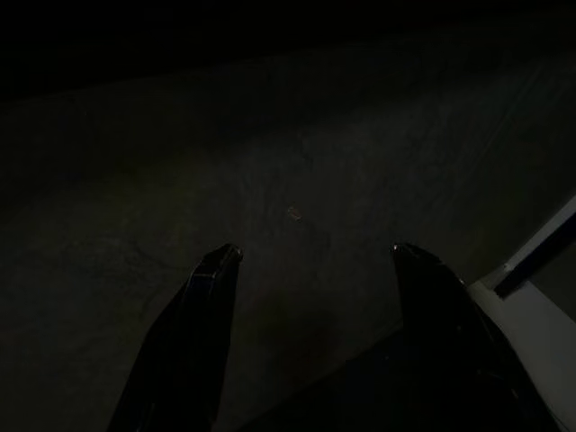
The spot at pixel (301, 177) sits 24 cm from the camera.
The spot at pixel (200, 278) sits 9 cm from the camera.
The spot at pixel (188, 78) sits 15 cm from the camera.
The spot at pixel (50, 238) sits 17 cm from the camera.
